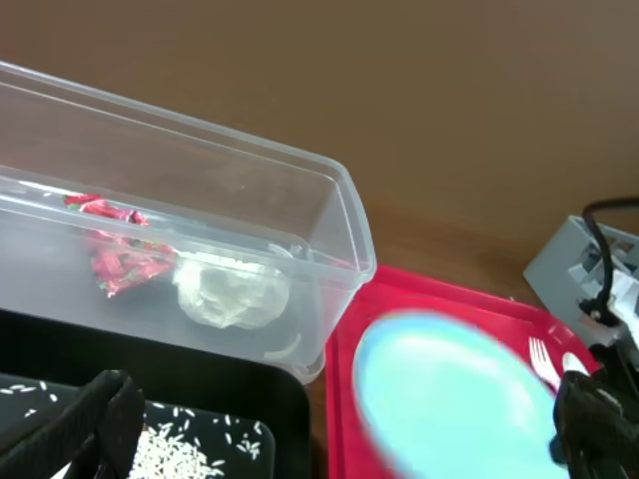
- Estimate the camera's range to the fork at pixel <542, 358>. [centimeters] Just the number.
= 42
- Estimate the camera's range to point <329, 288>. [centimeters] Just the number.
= 27
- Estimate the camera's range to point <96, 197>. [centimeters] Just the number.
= 40
